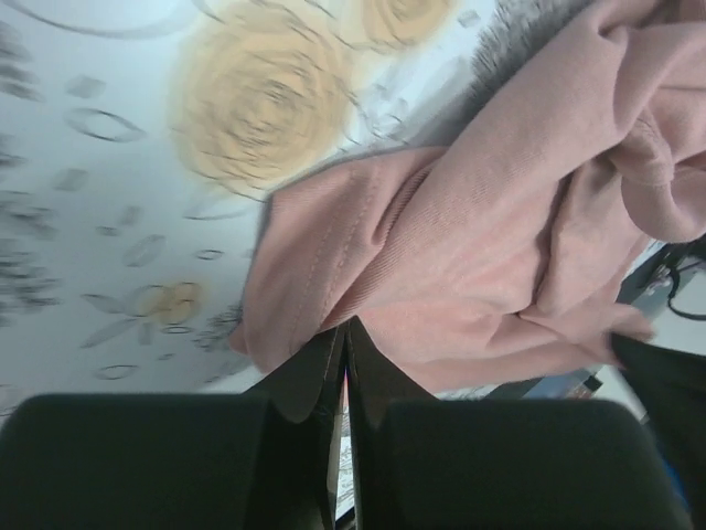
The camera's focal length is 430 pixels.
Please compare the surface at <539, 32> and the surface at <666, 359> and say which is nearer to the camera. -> surface at <539, 32>
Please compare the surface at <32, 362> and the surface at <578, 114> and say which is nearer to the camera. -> surface at <32, 362>
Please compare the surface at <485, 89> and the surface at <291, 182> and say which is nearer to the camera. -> surface at <291, 182>
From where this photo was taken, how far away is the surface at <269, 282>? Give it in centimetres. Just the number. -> 11.8
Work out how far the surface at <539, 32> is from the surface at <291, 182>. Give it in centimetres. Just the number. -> 8.6
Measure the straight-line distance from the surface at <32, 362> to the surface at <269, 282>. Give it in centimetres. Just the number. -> 5.6
